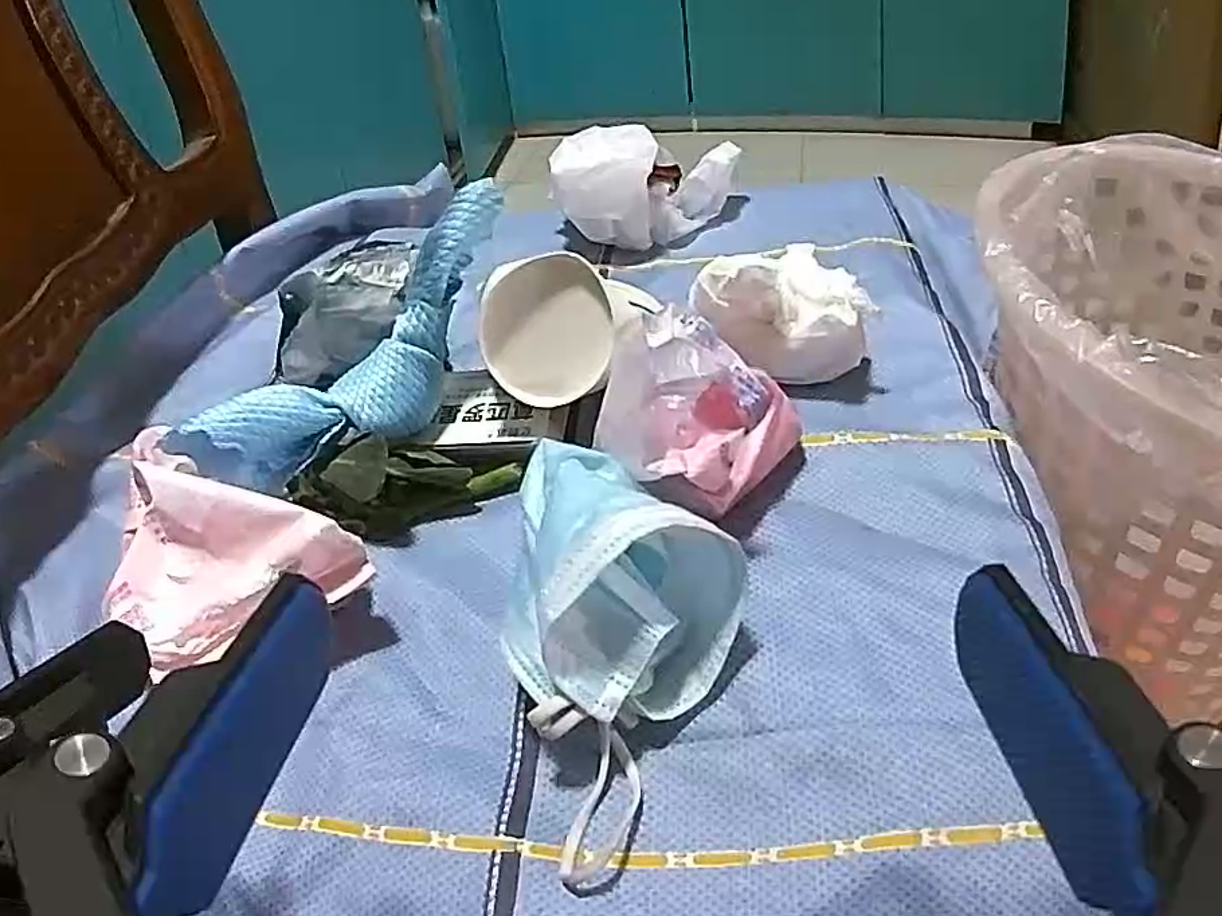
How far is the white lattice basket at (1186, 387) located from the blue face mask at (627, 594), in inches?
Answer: It's about 7.2 in.
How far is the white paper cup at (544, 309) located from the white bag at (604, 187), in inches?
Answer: It's about 5.9 in.
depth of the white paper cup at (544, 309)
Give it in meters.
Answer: Roughly 0.286 m from the viewpoint.
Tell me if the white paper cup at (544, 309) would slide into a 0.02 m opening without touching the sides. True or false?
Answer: false
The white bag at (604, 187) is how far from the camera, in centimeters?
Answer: 41.8 cm.
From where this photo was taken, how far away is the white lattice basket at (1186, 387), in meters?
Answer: Somewhere near 0.221 m.
